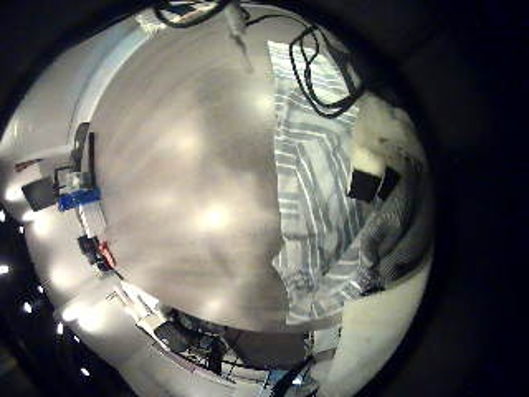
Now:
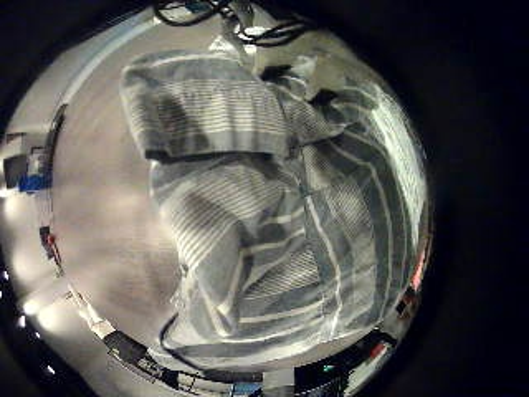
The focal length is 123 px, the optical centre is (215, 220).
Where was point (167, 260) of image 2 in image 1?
[271, 235]
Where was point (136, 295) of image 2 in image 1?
[234, 269]
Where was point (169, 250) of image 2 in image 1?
[274, 228]
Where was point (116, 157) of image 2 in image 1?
[220, 169]
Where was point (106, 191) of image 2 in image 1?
[212, 194]
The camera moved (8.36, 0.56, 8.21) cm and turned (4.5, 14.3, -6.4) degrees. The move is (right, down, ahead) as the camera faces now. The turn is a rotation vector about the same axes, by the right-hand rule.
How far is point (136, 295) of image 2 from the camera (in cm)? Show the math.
Match in image 1: (234, 269)
Lens distortion: too large to triangulate
Depth by eye ~ 14.5 cm
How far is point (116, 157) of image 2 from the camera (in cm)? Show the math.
Match in image 1: (220, 169)
Lens distortion: too large to triangulate
Depth by eye ~ 10.9 cm
